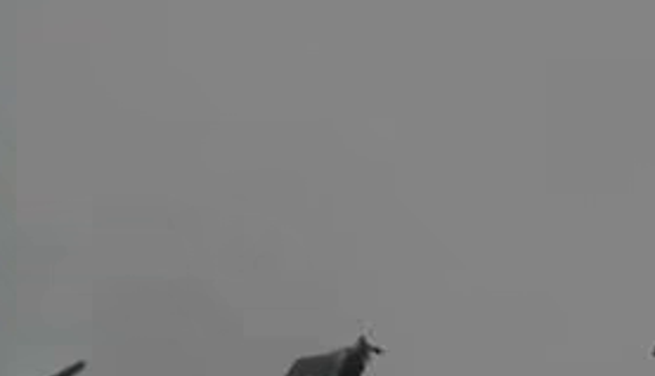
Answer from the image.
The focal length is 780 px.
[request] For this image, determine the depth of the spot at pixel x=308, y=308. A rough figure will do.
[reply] Maybe 67 centimetres.
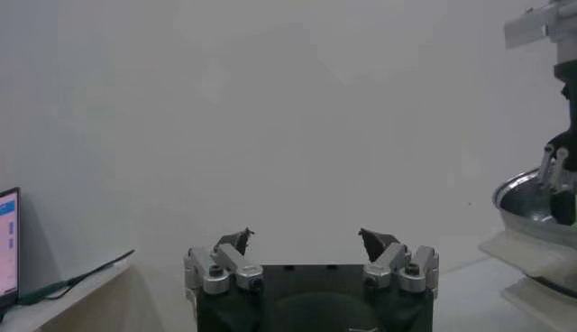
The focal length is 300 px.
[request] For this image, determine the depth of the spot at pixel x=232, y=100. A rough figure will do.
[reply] Maybe 63 centimetres.
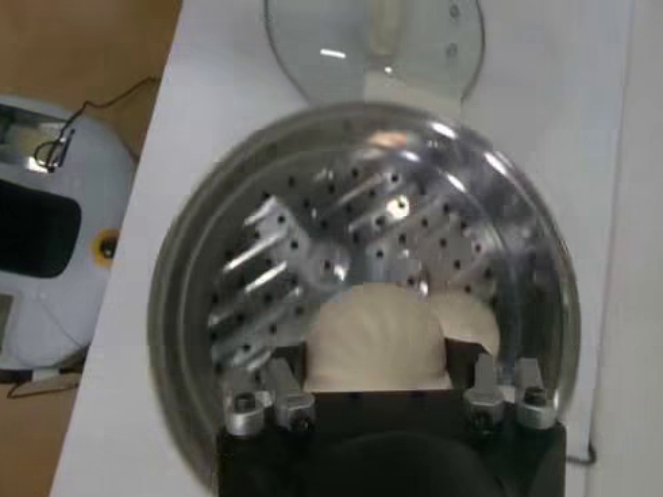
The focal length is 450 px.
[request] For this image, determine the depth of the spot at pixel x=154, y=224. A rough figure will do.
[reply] Maybe 51 centimetres.
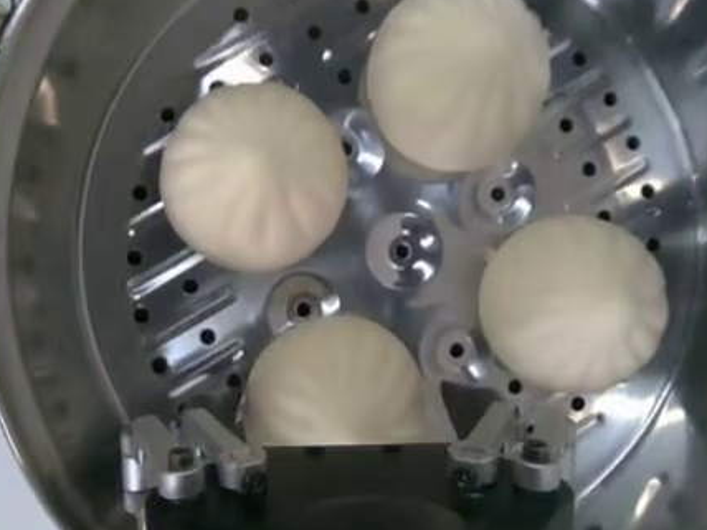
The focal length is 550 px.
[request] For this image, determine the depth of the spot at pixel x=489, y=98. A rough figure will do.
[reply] Maybe 20 centimetres.
